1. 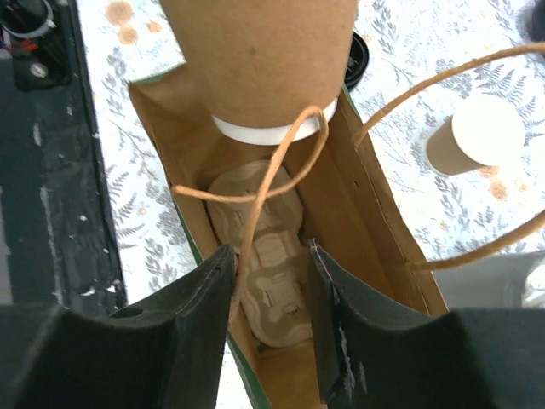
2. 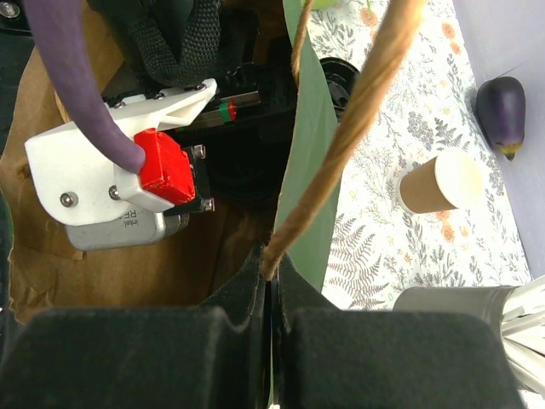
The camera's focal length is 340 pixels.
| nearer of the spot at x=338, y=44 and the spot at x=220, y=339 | The spot at x=220, y=339. |
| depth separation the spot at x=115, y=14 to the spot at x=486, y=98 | 462 millimeters. |
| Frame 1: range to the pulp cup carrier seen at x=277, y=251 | 393 millimeters. |
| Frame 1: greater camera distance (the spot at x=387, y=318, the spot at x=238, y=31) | The spot at x=238, y=31. |
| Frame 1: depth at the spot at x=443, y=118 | 487 millimeters. |
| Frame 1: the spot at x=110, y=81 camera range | 458 millimeters. |
